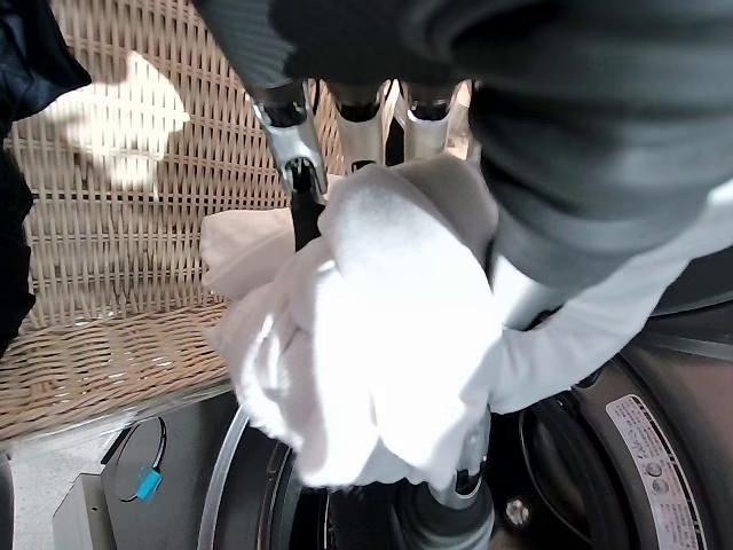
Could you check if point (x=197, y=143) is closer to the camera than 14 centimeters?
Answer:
no
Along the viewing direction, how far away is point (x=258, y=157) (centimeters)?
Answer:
27.3 centimeters
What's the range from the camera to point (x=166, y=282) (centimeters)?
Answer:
26.9 centimeters
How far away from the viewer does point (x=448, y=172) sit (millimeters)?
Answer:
95 millimeters
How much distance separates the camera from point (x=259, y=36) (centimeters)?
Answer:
6.6 centimeters
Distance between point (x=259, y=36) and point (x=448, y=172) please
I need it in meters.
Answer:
0.052 meters
